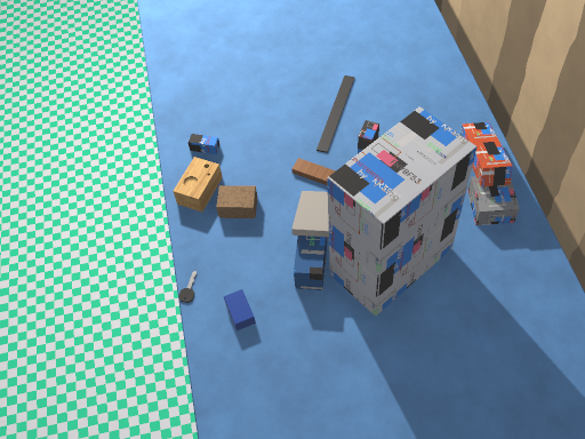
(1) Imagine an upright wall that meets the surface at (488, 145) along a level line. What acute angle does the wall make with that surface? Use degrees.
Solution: 70
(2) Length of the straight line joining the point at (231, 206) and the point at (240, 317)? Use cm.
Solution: 20
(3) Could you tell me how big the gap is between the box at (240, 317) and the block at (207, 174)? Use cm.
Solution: 18
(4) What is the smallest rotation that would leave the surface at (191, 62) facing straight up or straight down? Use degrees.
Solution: 0
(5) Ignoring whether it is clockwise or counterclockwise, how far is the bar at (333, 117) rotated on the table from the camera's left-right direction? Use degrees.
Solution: 72
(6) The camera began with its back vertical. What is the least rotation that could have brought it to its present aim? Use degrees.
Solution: 56
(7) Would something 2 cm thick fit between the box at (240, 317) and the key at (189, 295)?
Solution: yes
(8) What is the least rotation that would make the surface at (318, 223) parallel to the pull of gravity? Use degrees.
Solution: 61
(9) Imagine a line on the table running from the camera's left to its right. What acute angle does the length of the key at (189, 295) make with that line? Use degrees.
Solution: 76
